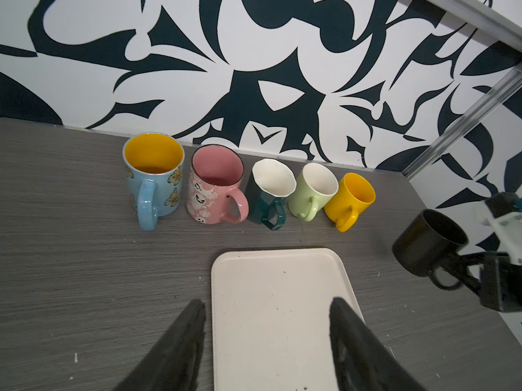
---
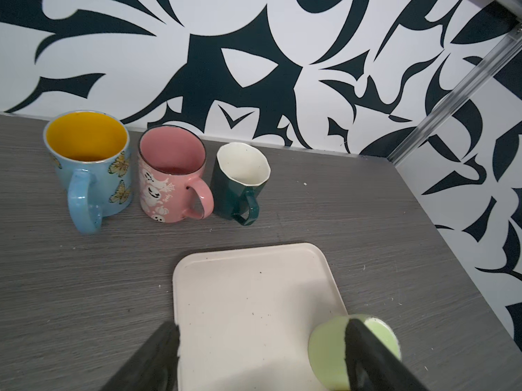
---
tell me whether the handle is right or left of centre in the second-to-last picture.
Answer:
left
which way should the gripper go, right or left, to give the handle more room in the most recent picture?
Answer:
right
